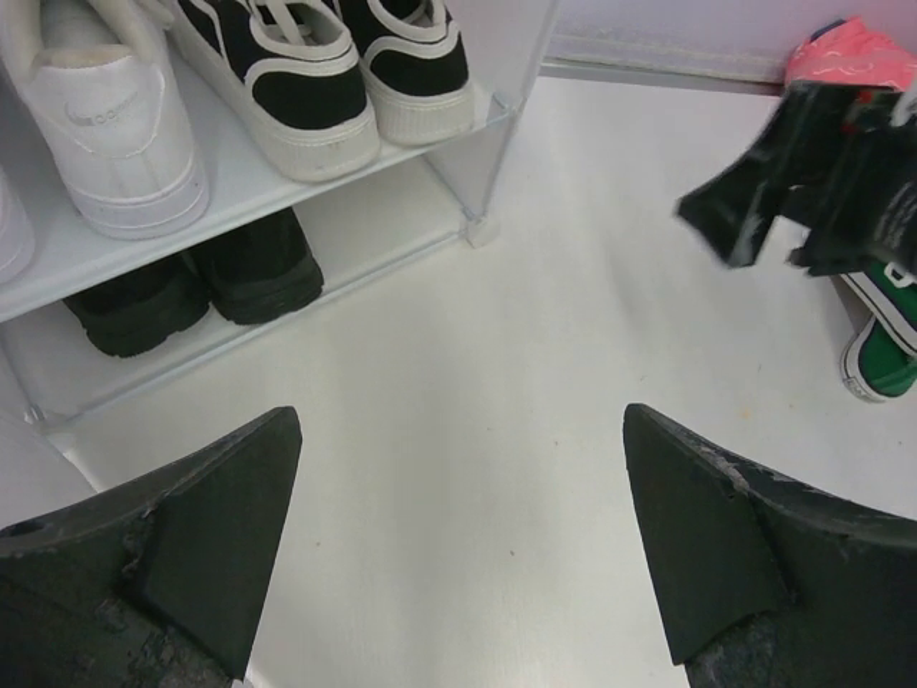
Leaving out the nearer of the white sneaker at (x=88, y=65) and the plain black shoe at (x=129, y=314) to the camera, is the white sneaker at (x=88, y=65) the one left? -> no
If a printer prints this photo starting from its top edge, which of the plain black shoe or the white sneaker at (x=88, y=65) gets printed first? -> the white sneaker
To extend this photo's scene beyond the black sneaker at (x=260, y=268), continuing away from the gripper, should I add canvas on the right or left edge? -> left
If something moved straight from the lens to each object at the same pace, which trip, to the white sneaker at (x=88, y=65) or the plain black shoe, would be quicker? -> the white sneaker
